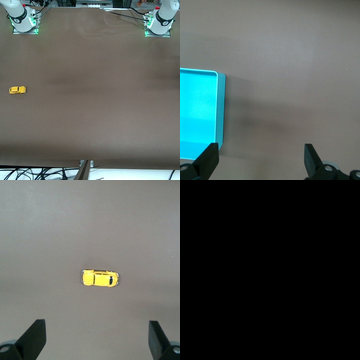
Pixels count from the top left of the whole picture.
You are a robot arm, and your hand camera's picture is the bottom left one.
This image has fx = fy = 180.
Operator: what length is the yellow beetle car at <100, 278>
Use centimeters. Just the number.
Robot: 10.8
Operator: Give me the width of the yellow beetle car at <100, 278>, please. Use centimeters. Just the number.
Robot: 4.5
